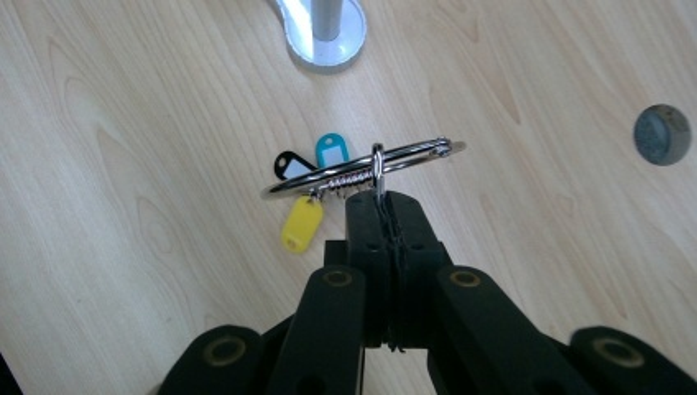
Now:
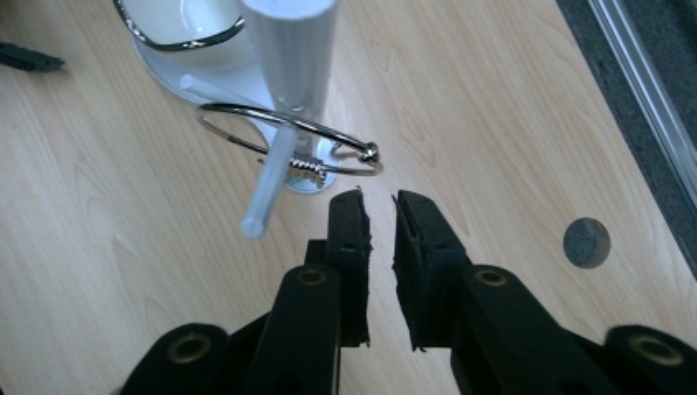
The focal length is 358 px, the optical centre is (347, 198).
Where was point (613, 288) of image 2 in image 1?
[696, 189]
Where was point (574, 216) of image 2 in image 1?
[647, 102]
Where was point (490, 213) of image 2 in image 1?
[545, 97]
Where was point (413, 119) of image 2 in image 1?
out of view
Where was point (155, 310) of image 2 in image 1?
[149, 210]
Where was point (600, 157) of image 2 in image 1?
[680, 30]
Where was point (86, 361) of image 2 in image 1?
[70, 270]
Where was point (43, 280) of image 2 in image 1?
[16, 175]
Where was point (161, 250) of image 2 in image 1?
[155, 140]
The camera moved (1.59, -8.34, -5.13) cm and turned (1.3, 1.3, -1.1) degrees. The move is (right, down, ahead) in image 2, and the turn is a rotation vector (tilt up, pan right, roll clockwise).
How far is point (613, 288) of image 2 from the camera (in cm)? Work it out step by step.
Match in image 1: (696, 189)
Lens distortion: small
With the camera's turn undone = (696, 189) rotated by (-1.3, -1.3, 1.1) degrees = (680, 204)
Parallax in y = 204 − 288 = -84 px
Pixels from centre = 204 − 198 = 6 px
Depth = (focal length × move down − pixels from centre × move ahead) ÷ parallax = (358 × (-8.34) − 6 × (-5.13)) ÷ (-84) = (-2985.72 − (-30.78)) ÷ (-84) = -2954.94 ÷ (-84) = 35.2 cm
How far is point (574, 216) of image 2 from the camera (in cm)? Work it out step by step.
Match in image 1: (647, 102)
Lens distortion: small
With the camera's turn undone = (647, 102) rotated by (-1.3, -1.3, 1.1) degrees = (633, 118)
Parallax in y = 118 − 216 = -98 px
Pixels from centre = 118 − 198 = -80 px
Depth = (focal length × move down − pixels from centre × move ahead) ÷ parallax = (358 × (-8.34) − (-80) × (-5.13)) ÷ (-98) = (-2985.72 − 410.4) ÷ (-98) = -3396.12 ÷ (-98) = 34.7 cm
